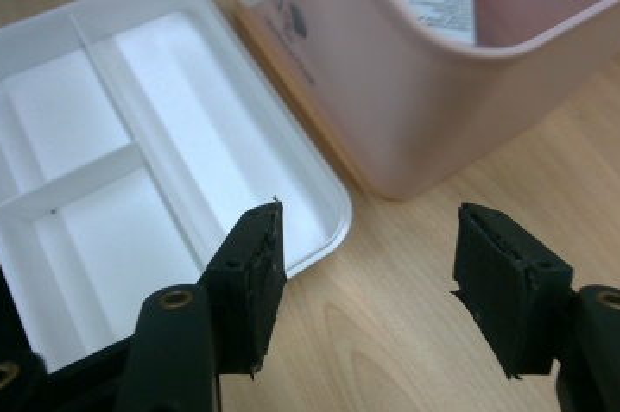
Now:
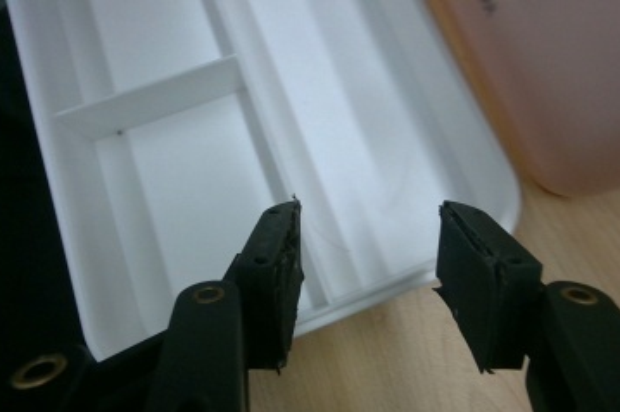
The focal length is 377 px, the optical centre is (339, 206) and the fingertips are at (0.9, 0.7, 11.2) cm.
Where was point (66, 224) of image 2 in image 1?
[16, 289]
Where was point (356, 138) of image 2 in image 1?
[241, 184]
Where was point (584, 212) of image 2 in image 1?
[416, 208]
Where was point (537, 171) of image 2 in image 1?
[372, 184]
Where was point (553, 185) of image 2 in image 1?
[387, 192]
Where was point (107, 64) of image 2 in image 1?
[37, 161]
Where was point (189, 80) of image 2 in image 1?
[104, 162]
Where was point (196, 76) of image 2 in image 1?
[110, 158]
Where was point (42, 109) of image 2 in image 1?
out of view
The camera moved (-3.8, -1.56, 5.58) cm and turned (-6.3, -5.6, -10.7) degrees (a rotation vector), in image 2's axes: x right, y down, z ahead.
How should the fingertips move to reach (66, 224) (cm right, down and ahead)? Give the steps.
Same point in image 1: (16, 289)
Lens distortion: small
With the camera's turn undone = (16, 289) rotated by (6.3, 5.6, 10.7) degrees = (72, 189)
Shift in y = 189 - 224 = -35 px
Pixels from centre = 189 - 206 = -17 px
Depth = (focal length · move down - pixels from centre · move ahead) / shift = (377 · (-1.56) - (-17) · 5.58) / (-35) = (-588.12 - (-94.86)) / (-35) = -493.26 / (-35) = 14.1 cm
Right of the camera = (x - centre x) · depth / focal length = (66 - 339) · 14.1 / 377 = -10.2 cm
Down from the camera = (y - centre y) · depth / focal length = (224 - 206) · 14.1 / 377 = 0.7 cm
From the fingertips = (right, down, depth) - fingertips = (-10.2, 0.7, 14.1) - (0.9, 0.7, 11.2) = (-11.1, 0.0, 2.9) cm
Would closing now pinch that exact spot? no
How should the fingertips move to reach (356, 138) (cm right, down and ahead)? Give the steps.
Same point in image 1: (241, 184)
Lens distortion: small
With the camera's turn undone = (241, 184) rotated by (6.3, 5.6, 10.7) degrees = (288, 129)
Shift in x = 288 - 356 = -68 px
Pixels from centre = 288 - 339 = -51 px
Depth = (focal length · move right - pixels from centre · move ahead) / shift = (377 · (-3.8) - (-51) · 5.58) / (-68) = (-1432.6 - (-284.58)) / (-68) = -1148.02 / (-68) = 16.9 cm
Right of the camera = (x - centre x) · depth / focal length = (356 - 339) · 16.9 / 377 = 0.8 cm
Down from the camera = (y - centre y) · depth / focal length = (138 - 206) · 16.9 / 377 = -3.0 cm
From the fingertips = (right, down, depth) - fingertips = (0.8, -3.0, 16.9) - (0.9, 0.7, 11.2) = (-0.1, -3.7, 5.7) cm
Would closing now pinch that exact spot? no
